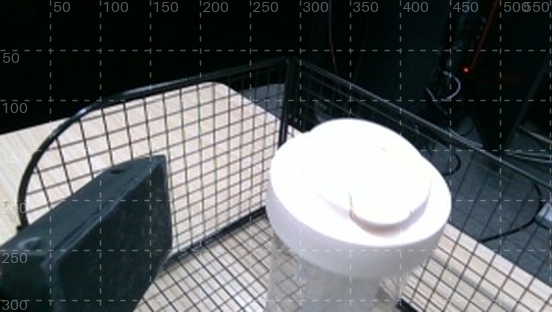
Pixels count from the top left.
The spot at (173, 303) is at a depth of 32.4 centimeters.
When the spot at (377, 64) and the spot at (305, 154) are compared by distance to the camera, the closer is the spot at (305, 154).
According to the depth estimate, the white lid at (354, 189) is 16.3 centimeters from the camera.
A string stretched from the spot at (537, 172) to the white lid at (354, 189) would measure 188.4 centimeters.
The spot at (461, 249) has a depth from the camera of 39.0 centimeters.
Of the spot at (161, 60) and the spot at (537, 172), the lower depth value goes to the spot at (161, 60).
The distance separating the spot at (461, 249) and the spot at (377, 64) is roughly 132.6 centimeters.
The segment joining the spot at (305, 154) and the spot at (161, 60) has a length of 116.4 centimeters.
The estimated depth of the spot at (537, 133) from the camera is 191.0 centimeters.
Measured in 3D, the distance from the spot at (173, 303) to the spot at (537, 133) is 212.4 centimeters.
